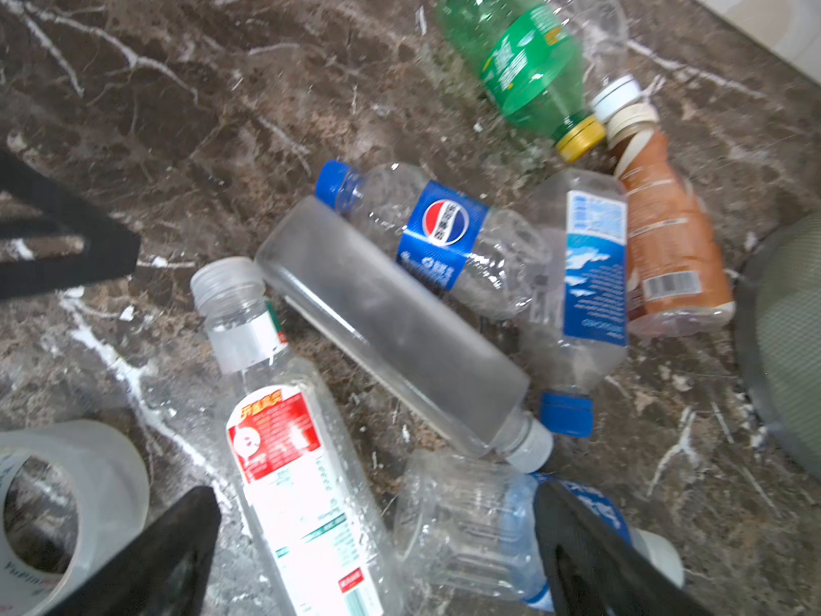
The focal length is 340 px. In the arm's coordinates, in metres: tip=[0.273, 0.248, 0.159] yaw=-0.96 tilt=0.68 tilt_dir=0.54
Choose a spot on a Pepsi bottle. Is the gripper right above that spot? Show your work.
Pepsi bottle: at (470, 249)
Going straight down, the gripper lands at: (359, 430)
Error right in the picture ≈ 0.064 m
Error up in the picture ≈ 0.103 m
Picture right, in the arm's axes = (cos(yaw), sin(yaw)) = (cos(-0.96), sin(-0.96)) = (0.574, -0.819)
Picture up, in the arm's axes = (-sin(yaw), cos(yaw)) = (0.819, 0.574)
Move = error right × picture right + error up × picture up = 0.064 × (0.574, -0.819) + 0.103 × (0.819, 0.574) = (0.121, 0.007) m
New position = tip + move = (0.273, 0.248) + (0.121, 0.007) = (0.394, 0.255) m
Length of the move = √(0.121² + 0.007²) = 0.121 m
Lined up (within 0.02 m)? 0.121 ≥ 0.02, so no
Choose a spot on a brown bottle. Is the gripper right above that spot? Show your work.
Brown bottle: at (679, 296)
Going straight down, the gripper lands at: (359, 430)
Error right in the picture ≈ 0.192 m
Error up in the picture ≈ 0.078 m
Picture right, in the arm's axes = (cos(yaw), sin(yaw)) = (cos(-0.96), sin(-0.96)) = (0.574, -0.819)
Picture up, in the arm's axes = (-sin(yaw), cos(yaw)) = (0.819, 0.574)
Move = error right × picture right + error up × picture up = 0.192 × (0.574, -0.819) + 0.078 × (0.819, 0.574) = (0.174, -0.112) m
New position = tip + move = (0.273, 0.248) + (0.174, -0.112) = (0.447, 0.136) m
Length of the move = √(0.174² + (-0.112)²) = 0.207 m
Lined up (within 0.02 m)? 0.207 ≥ 0.02, so no
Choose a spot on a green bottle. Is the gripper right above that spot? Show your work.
Green bottle: at (511, 39)
Going straight down, the gripper lands at: (359, 430)
Error right in the picture ≈ 0.102 m
Error up in the picture ≈ 0.247 m
Picture right, in the arm's axes = (cos(yaw), sin(yaw)) = (cos(-0.96), sin(-0.96)) = (0.574, -0.819)
Picture up, in the arm's axes = (-sin(yaw), cos(yaw)) = (0.819, 0.574)
Move = error right × picture right + error up × picture up = 0.102 × (0.574, -0.819) + 0.247 × (0.819, 0.574) = (0.261, 0.058) m
New position = tip + move = (0.273, 0.248) + (0.261, 0.058) = (0.534, 0.306) m
Length of the move = √(0.261² + 0.058²) = 0.267 m
Lined up (within 0.02 m)? 0.267 ≥ 0.02, so no
